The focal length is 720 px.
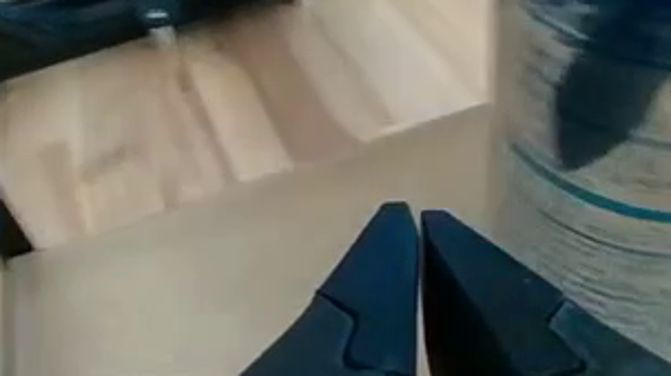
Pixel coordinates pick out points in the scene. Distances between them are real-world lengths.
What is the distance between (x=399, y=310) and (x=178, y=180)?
1.195 ft

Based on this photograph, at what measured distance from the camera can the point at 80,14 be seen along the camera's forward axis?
512mm

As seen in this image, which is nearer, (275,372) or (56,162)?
(275,372)

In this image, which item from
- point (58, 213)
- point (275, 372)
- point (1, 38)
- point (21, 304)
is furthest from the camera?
point (1, 38)

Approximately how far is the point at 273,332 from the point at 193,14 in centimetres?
38.1

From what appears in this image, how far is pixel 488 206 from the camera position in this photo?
199 mm

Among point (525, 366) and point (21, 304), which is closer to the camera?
point (525, 366)

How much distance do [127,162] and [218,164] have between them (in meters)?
0.056

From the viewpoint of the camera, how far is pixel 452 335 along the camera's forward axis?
0.083 meters

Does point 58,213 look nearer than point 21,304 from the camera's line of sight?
No

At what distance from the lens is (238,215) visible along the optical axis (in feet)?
0.681

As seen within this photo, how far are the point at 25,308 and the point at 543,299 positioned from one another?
0.518 feet

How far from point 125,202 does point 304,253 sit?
9.77 inches

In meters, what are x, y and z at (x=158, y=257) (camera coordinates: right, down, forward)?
(-0.048, 0.018, 0.200)

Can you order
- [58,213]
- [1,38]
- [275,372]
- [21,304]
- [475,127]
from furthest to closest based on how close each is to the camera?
1. [1,38]
2. [58,213]
3. [475,127]
4. [21,304]
5. [275,372]

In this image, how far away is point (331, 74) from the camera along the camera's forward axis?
47.1 cm

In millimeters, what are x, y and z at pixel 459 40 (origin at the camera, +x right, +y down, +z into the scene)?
(85, -100, 479)

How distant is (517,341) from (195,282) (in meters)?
0.138

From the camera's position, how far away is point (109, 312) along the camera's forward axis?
19.0 centimetres

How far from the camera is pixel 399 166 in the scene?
0.213 meters

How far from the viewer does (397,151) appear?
0.712 ft

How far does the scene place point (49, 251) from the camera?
206 millimetres

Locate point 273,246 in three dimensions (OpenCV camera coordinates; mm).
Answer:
(-16, 15, 199)
